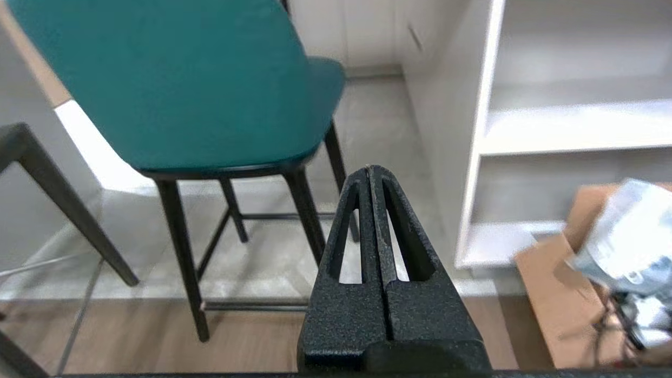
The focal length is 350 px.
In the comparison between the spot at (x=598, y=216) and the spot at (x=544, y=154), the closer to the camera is the spot at (x=598, y=216).
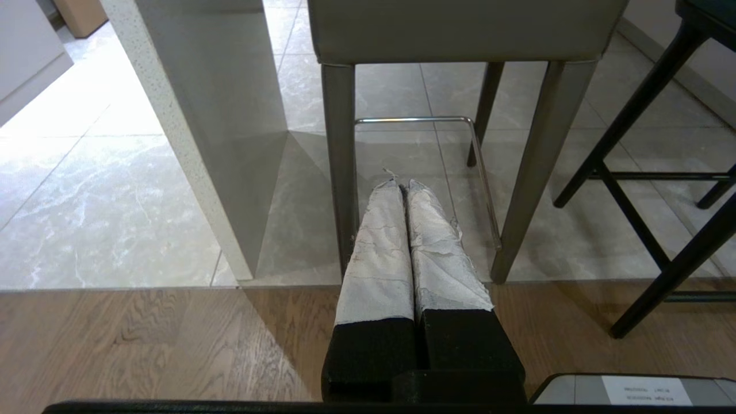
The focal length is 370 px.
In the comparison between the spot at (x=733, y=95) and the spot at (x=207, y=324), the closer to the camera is the spot at (x=207, y=324).
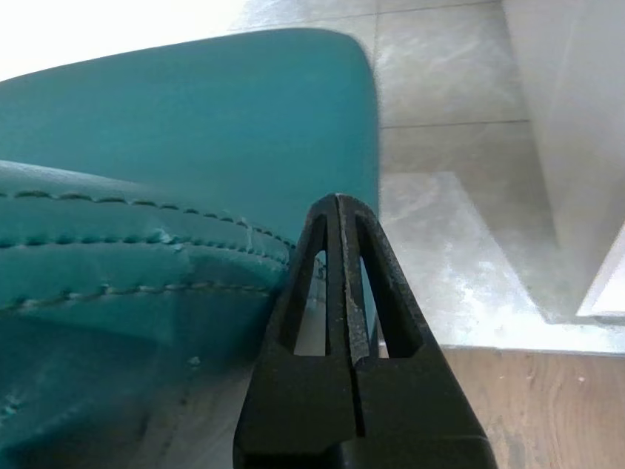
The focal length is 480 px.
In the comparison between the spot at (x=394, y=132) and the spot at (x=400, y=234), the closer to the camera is the spot at (x=400, y=234).
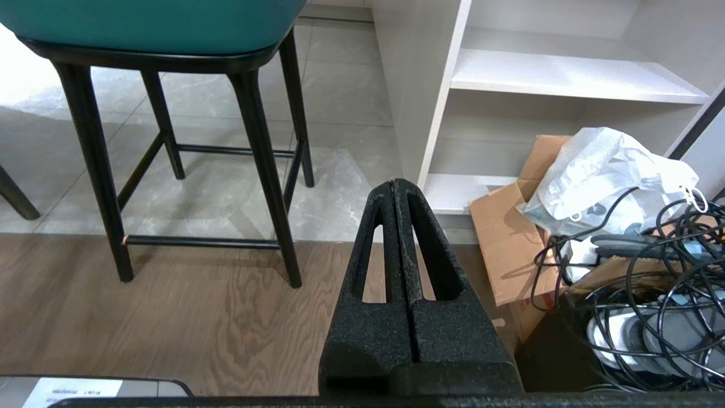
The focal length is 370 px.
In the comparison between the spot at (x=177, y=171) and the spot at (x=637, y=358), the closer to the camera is the spot at (x=637, y=358).
